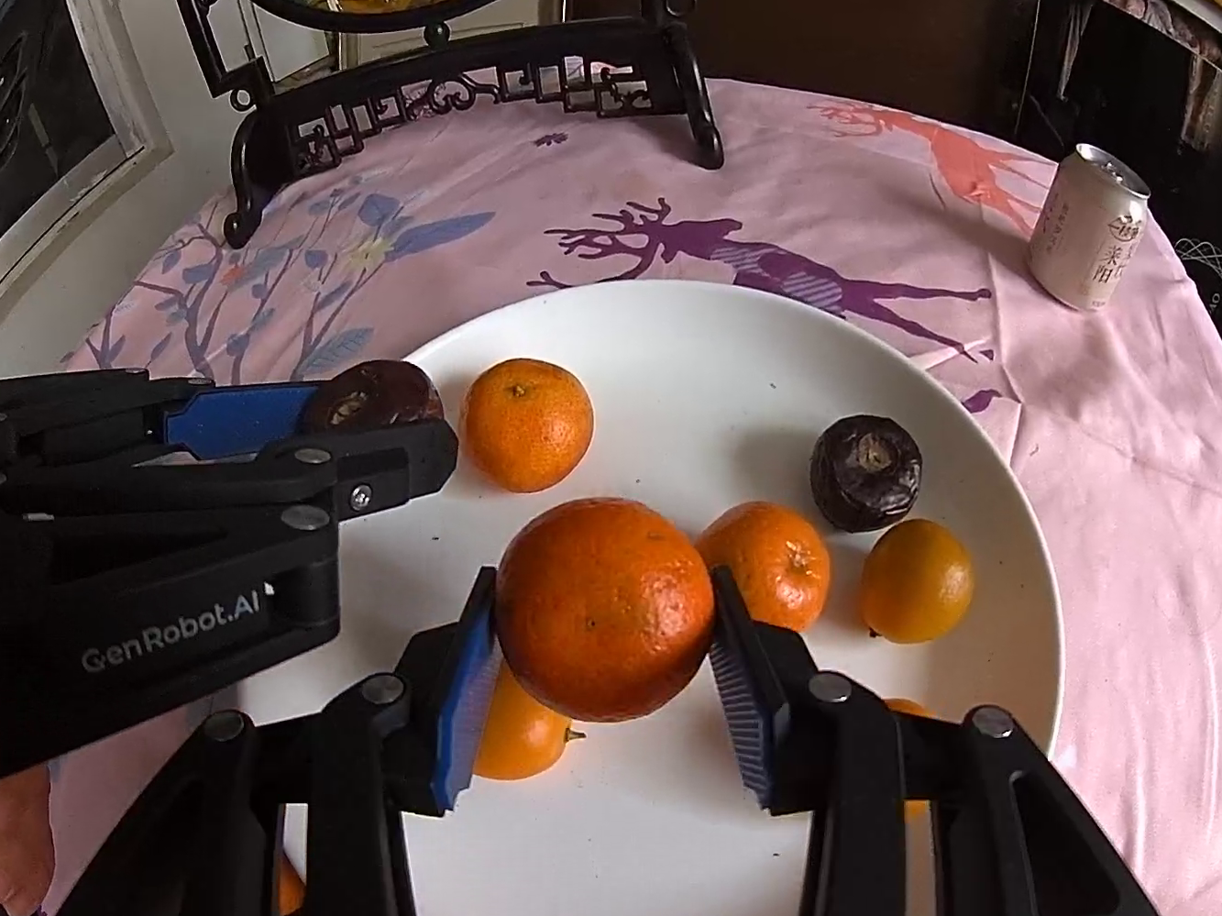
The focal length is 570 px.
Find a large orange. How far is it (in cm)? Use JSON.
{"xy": [604, 595], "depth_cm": 9.5}
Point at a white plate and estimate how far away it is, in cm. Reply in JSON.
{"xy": [624, 889], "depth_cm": 12.1}
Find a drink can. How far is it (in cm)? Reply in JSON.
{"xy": [1073, 231], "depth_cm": 22.0}
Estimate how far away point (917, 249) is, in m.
0.28
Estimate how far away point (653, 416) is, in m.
0.21
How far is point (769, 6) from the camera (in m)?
0.75
